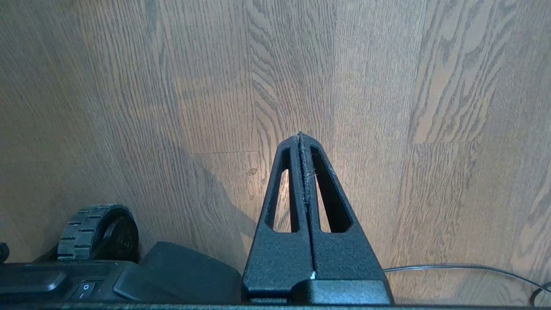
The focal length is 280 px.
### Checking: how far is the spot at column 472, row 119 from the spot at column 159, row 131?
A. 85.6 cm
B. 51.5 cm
B.

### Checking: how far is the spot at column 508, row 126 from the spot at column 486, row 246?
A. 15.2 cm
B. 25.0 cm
B.

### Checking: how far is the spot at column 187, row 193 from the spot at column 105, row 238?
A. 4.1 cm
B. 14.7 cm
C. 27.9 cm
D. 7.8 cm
B.

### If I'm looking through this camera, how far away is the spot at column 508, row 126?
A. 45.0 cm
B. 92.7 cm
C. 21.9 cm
A.

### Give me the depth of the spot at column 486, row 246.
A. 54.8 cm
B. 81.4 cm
A.

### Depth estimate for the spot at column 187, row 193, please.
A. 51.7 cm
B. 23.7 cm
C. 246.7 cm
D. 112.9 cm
A.

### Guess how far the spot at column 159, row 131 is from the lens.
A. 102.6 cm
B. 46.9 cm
B.

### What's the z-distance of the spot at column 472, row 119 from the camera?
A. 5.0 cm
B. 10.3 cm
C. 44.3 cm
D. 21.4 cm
C.

